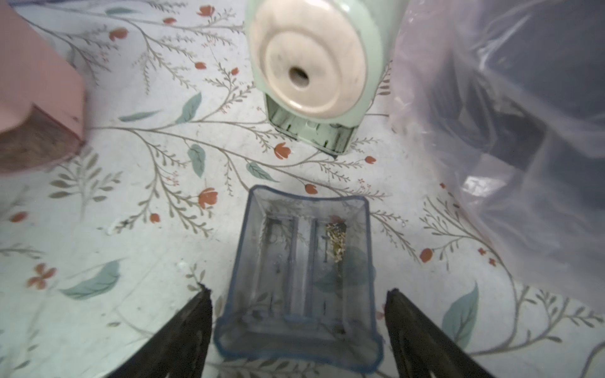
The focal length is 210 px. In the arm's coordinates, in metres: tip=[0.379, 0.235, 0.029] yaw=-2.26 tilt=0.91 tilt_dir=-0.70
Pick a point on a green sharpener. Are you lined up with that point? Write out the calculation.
Green sharpener: pixel (311, 65)
Going straight down, the gripper lands at: (300, 304)
Error right in the image ≈ 0.003 m
Error up in the image ≈ 0.074 m
Image right, in the arm's axes = (cos(yaw), sin(yaw)) = (cos(-2.26), sin(-2.26)) = (-0.636, -0.772)
Image up, in the arm's axes = (-sin(yaw), cos(yaw)) = (0.772, -0.636)
Move = error right × image right + error up × image up = 0.003 × (-0.636, -0.772) + 0.074 × (0.772, -0.636) = (0.055, -0.049) m
New position = tip + move = (0.379, 0.235) + (0.055, -0.049) = (0.434, 0.186) m
Length of the move = √(0.055² + (-0.049)²) = 0.074 m
Lined up (within 0.02 m)? 0.074 ≥ 0.02, so no
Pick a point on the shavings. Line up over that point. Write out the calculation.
Shavings: pixel (337, 238)
Going straight down, the gripper lands at: (300, 304)
Error right in the image ≈ 0.021 m
Error up in the image ≈ 0.031 m
Image right, in the arm's axes = (cos(yaw), sin(yaw)) = (cos(-2.26), sin(-2.26)) = (-0.636, -0.772)
Image up, in the arm's axes = (-sin(yaw), cos(yaw)) = (0.772, -0.636)
Move = error right × image right + error up × image up = 0.021 × (-0.636, -0.772) + 0.031 × (0.772, -0.636) = (0.011, -0.036) m
New position = tip + move = (0.379, 0.235) + (0.011, -0.036) = (0.390, 0.199) m
Length of the move = √(0.011² + (-0.036)²) = 0.038 m
Lined up to begin with (within 0.02 m)? 0.038 ≥ 0.02, so no
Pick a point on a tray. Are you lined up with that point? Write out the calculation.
Tray: pixel (299, 275)
Going straight down, the gripper lands at: (300, 304)
Error right in the image ≈ -0.001 m
Error up in the image ≈ 0.014 m
Image right, in the arm's axes = (cos(yaw), sin(yaw)) = (cos(-2.26), sin(-2.26)) = (-0.636, -0.772)
Image up, in the arm's axes = (-sin(yaw), cos(yaw)) = (0.772, -0.636)
Move = error right × image right + error up × image up = -0.001 × (-0.636, -0.772) + 0.014 × (0.772, -0.636) = (0.011, -0.008) m
New position = tip + move = (0.379, 0.235) + (0.011, -0.008) = (0.390, 0.227) m
Length of the move = √(0.011² + (-0.008)²) = 0.014 m
Lined up (within 0.02 m)? 0.014 < 0.02, so yes
